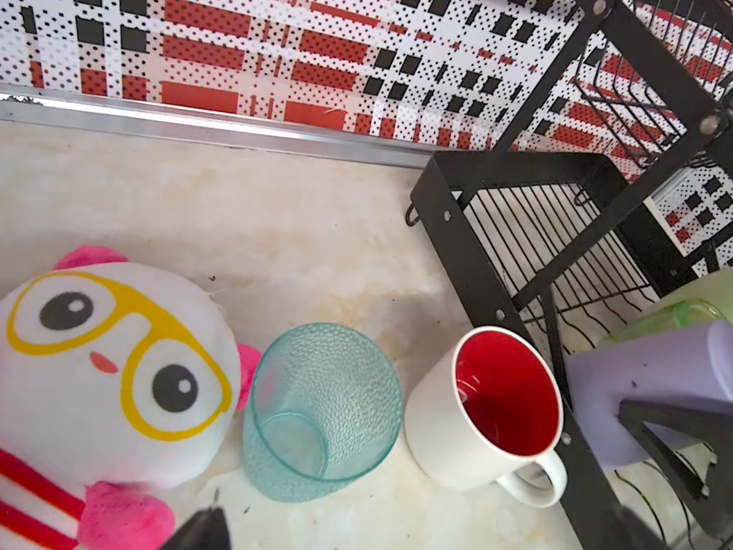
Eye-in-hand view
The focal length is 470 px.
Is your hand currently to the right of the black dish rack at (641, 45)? No.
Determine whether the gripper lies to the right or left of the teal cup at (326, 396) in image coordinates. Right.
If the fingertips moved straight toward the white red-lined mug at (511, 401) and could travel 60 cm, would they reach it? Yes.
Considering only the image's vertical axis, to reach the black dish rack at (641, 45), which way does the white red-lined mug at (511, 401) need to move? Up.
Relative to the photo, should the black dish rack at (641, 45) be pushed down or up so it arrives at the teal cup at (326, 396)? Down.
